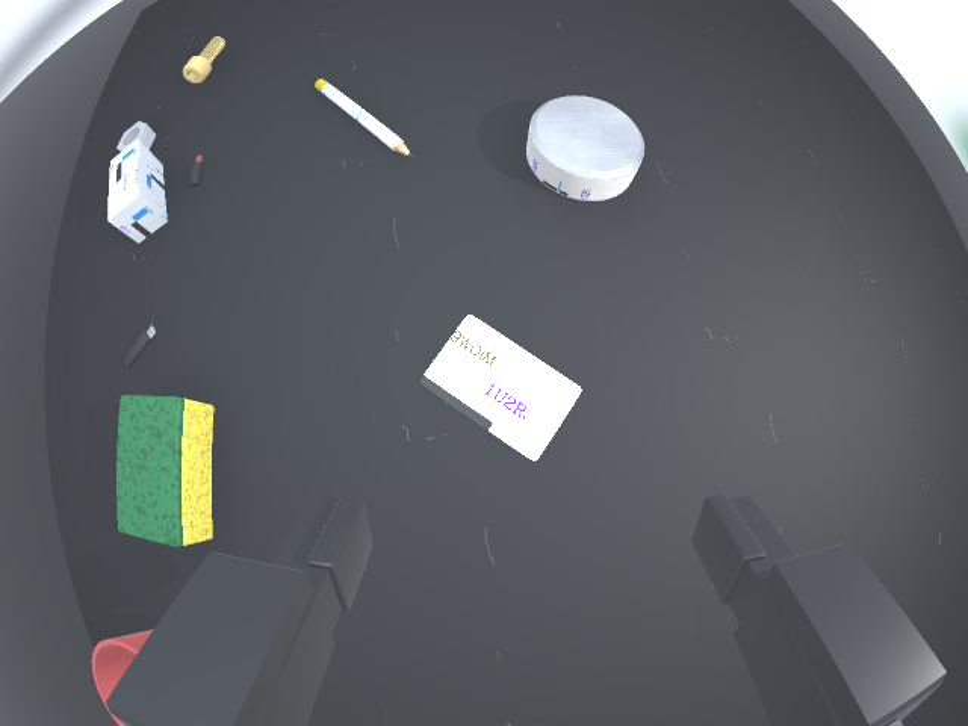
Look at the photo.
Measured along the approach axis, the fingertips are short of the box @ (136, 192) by one hundred eighty-two millimetres.
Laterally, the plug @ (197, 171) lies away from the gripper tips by two hundred seventy-six millimetres left.
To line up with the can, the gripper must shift right.
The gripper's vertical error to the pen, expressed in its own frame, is one hundred sixty-four millimetres up.
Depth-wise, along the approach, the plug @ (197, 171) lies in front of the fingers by two hundred thirty-six millimetres.
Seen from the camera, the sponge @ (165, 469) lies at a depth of two hundred one millimetres.
